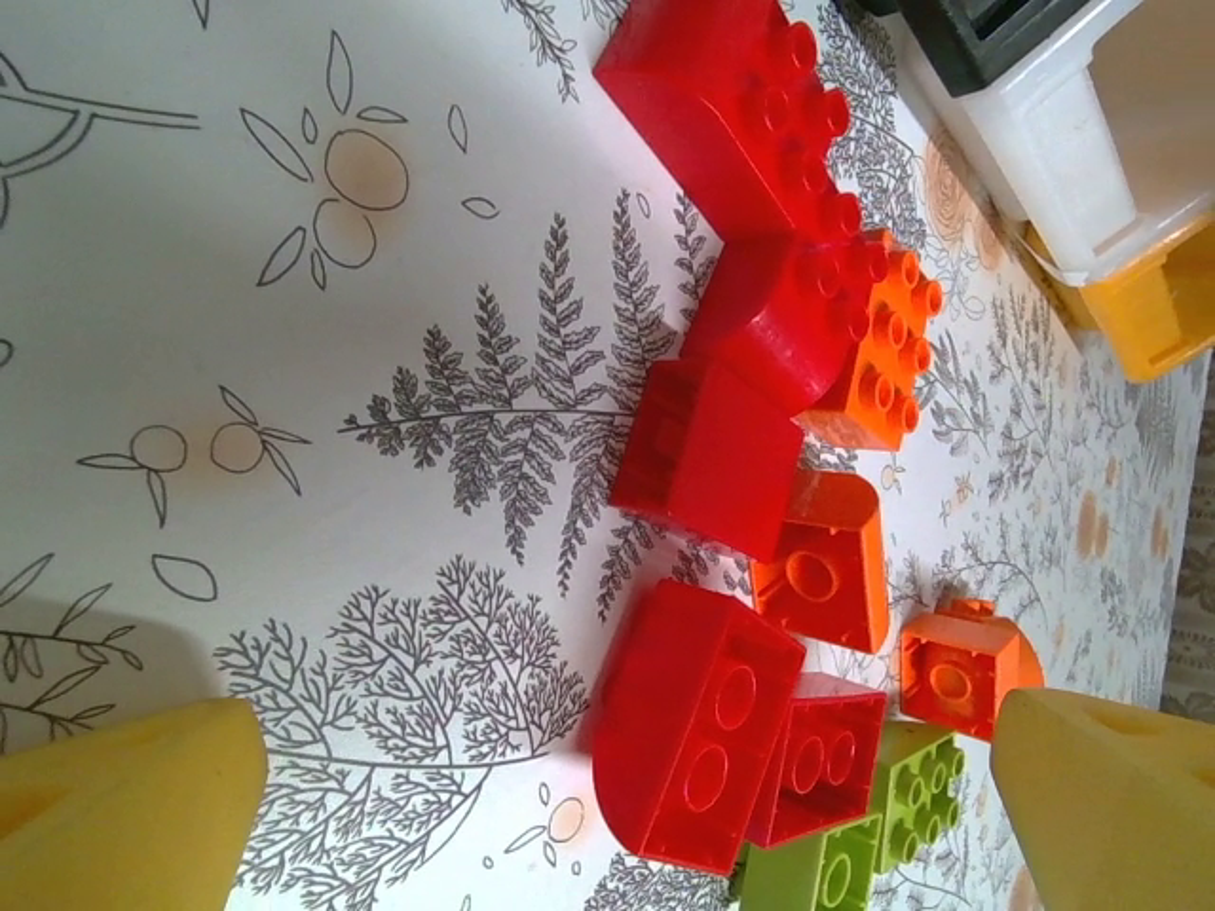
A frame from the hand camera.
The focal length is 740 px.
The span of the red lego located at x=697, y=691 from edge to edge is 37 millimeters.
